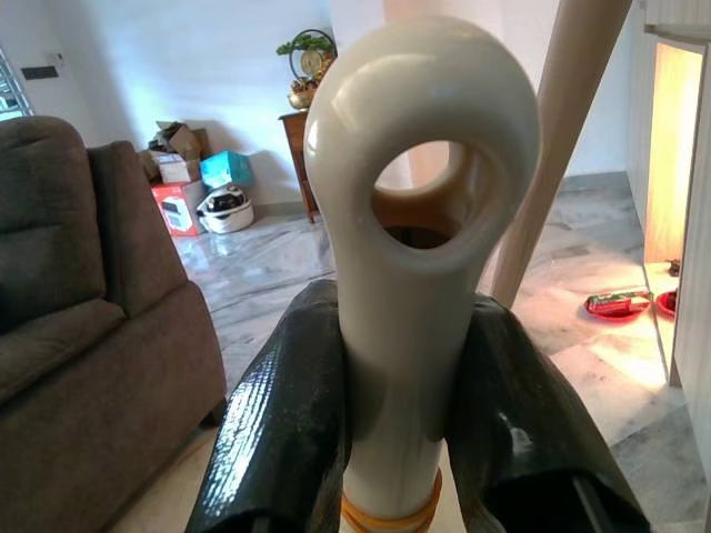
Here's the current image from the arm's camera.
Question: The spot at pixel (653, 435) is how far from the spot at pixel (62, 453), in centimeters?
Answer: The distance is about 118.4 cm.

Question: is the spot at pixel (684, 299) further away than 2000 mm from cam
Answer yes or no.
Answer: No

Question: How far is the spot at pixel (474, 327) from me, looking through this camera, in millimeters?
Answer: Somewhere near 77 mm.

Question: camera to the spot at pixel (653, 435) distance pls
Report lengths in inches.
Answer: Maybe 37.2 in.

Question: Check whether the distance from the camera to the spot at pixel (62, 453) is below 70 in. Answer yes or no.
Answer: Yes

